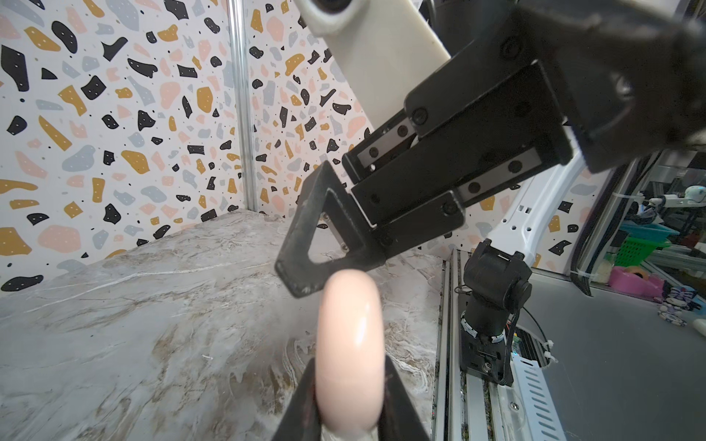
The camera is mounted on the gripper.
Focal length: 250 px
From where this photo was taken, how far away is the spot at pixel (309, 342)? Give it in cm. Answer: Estimated at 39.5 centimetres.
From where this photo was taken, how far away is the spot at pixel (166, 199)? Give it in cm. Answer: Estimated at 67.1 centimetres.
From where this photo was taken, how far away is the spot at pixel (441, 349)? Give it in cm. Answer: Estimated at 40.7 centimetres.
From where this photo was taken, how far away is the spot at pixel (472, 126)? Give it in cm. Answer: Estimated at 11.9 centimetres.
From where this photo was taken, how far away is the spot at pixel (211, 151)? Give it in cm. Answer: Estimated at 76.8 centimetres.
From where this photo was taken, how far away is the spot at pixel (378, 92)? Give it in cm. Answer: Estimated at 13.4 centimetres.
